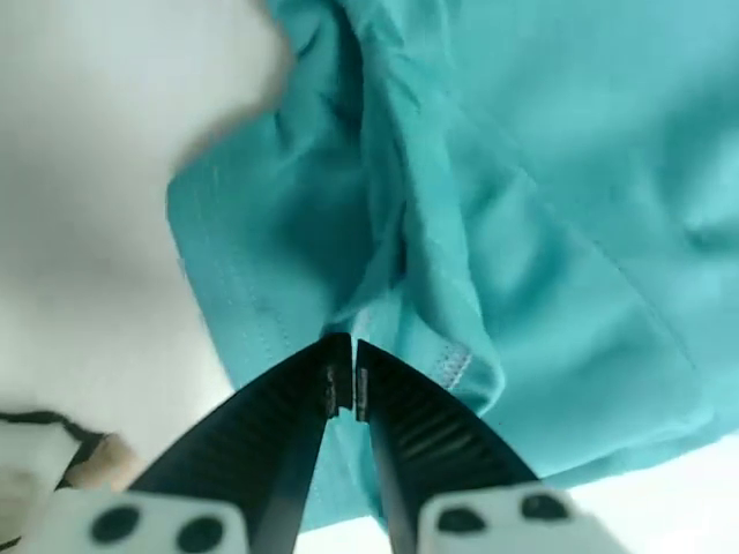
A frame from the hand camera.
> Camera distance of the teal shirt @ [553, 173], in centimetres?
It's about 12.4 cm away.
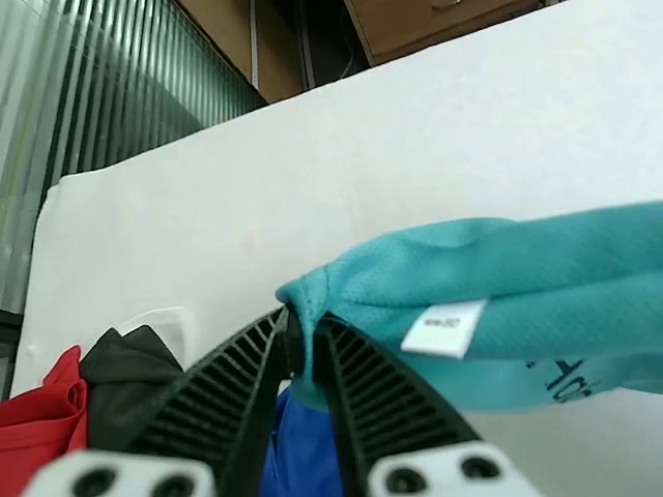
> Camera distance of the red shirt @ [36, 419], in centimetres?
It's about 35.7 cm away.
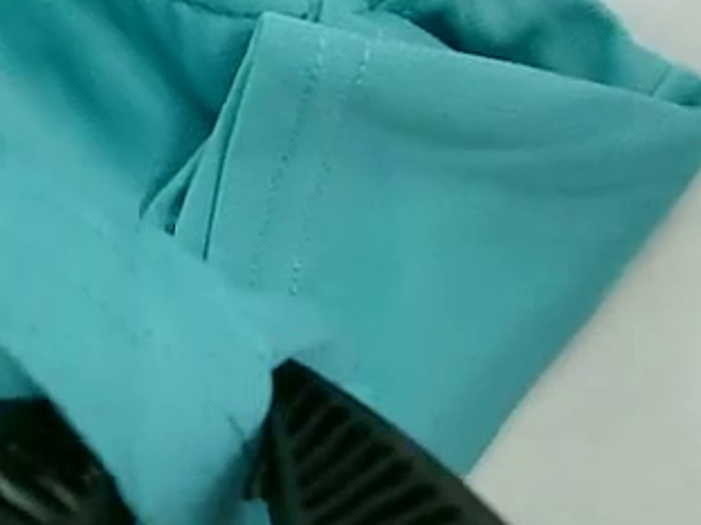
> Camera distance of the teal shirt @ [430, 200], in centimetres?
It's about 17.7 cm away.
